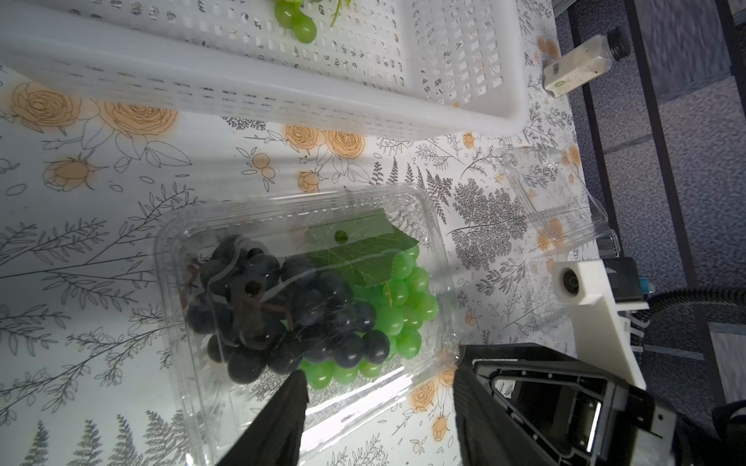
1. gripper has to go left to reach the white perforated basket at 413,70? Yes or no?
No.
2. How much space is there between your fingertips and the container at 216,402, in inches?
5.5in.
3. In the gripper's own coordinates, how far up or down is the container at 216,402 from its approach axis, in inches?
3.3in down.
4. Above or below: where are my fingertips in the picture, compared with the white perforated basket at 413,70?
Below.
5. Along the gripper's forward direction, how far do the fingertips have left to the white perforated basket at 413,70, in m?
0.270m.
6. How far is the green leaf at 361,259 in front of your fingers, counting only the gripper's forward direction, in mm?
79mm.
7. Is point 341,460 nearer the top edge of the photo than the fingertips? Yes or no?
No.
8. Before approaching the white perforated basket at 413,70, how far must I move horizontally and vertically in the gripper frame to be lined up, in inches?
1.6in right, 4.2in up.
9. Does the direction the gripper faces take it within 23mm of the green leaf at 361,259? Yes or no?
Yes.
